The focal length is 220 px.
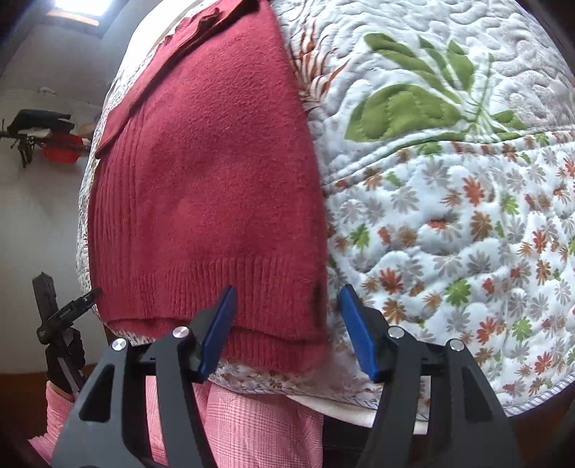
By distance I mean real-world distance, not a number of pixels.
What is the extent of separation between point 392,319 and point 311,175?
9.0cm

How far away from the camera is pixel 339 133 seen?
118 mm

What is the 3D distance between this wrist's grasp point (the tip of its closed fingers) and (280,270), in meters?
0.02

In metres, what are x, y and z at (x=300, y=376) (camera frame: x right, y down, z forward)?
(0.009, 0.101, 0.137)

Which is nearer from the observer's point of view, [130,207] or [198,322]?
[198,322]

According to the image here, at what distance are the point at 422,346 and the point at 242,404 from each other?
0.18m

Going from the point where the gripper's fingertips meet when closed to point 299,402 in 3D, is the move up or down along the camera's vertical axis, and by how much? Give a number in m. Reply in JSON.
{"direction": "down", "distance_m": 0.098}

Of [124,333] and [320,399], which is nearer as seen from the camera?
[320,399]

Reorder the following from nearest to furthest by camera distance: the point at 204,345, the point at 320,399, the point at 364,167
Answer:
the point at 204,345 < the point at 364,167 < the point at 320,399

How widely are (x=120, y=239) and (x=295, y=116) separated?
288 mm

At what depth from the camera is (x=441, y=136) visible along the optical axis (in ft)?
0.26

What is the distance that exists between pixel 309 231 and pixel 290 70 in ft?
0.39

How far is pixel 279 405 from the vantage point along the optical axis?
0.17m

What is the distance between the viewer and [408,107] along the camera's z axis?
0.09 meters

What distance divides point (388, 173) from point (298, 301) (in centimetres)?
8.4

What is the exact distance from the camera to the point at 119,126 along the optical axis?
0.31m

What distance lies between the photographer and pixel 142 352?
63mm

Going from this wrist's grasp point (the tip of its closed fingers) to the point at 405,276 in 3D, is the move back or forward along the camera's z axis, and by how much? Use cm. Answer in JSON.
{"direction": "back", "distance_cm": 3.7}

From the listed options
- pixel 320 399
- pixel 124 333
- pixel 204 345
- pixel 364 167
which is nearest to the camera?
pixel 204 345

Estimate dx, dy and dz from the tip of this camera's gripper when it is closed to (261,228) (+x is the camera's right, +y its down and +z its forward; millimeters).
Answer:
(-19, -42, 13)

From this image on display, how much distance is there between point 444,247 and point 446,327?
3.9 cm

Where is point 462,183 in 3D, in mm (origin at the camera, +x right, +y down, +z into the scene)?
(77, -23, 74)

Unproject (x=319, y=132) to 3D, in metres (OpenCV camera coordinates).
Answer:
(0.020, -0.066, 0.130)

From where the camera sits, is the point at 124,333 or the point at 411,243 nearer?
the point at 411,243

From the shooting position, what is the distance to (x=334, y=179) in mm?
125

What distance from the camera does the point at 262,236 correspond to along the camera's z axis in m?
0.14

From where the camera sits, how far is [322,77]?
121 mm
